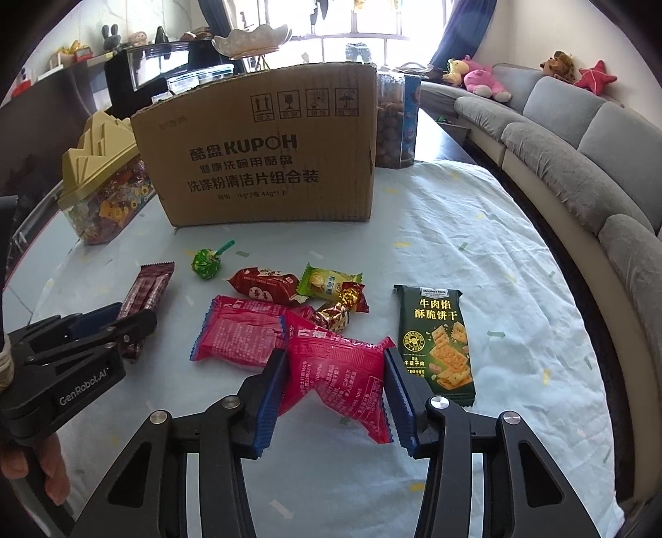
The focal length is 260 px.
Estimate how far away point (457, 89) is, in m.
1.316
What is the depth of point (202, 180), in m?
0.207
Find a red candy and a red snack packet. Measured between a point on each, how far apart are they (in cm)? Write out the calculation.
Red candy: at (256, 282), depth ≈ 17.2 cm
Red snack packet: at (242, 331), depth ≈ 15.0 cm
Difference across the image ≈ 3.1 cm
Depth difference = 17.2 - 15.0 = 2.2 cm
Straight-line distance = √(difference across the image² + depth difference²) = √(3.1² + 2.2²) = 3.8 cm
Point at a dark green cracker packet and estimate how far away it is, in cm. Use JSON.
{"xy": [433, 344], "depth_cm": 14.7}
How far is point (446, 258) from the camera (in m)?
0.208
